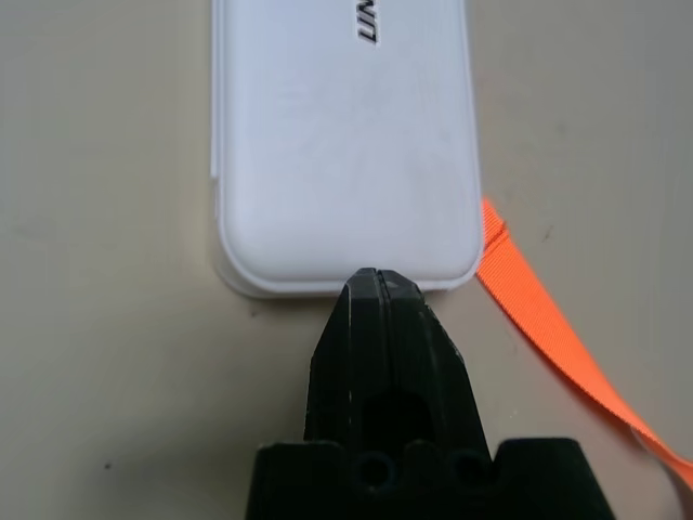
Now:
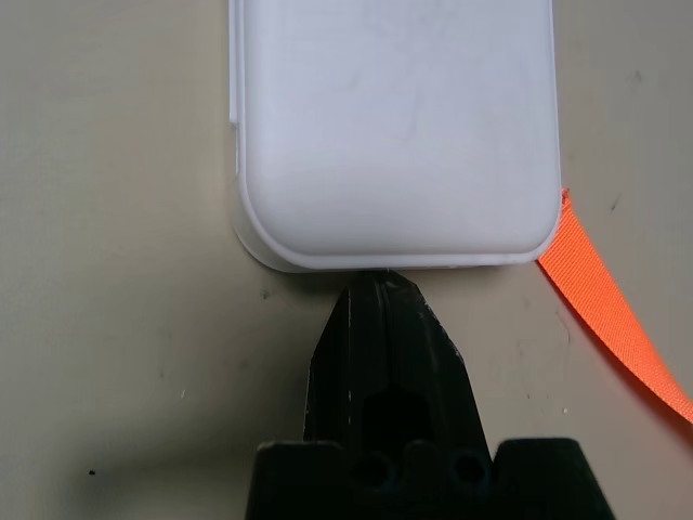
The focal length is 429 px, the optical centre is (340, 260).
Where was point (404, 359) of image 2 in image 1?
on the gripper
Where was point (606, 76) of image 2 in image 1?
[531, 112]
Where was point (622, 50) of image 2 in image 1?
[543, 91]
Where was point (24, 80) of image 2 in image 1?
[47, 124]
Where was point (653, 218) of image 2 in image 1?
[578, 229]
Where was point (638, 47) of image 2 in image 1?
[556, 88]
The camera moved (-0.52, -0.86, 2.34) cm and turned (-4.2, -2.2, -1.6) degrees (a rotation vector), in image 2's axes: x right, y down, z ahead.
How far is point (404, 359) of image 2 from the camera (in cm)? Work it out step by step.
In image 1: it moves with the camera, so can't triangulate
Depth by eye: about 8.2 cm
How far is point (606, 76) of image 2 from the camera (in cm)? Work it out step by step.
In image 1: (531, 112)
Lens distortion: small
With the camera's turn undone = (531, 112) rotated by (4.2, 2.2, 1.6) degrees = (562, 79)
Parallax in x = 562 - 606 = -44 px
Pixels from centre = 562 - 340 = 222 px
Depth = (focal length * move right - pixels from centre * move ahead) / parallax = (429 * (-0.52) - 222 * 2.34) / (-44) = (-223.08 - 519.48) / (-44) = -742.56 / (-44) = 16.9 cm
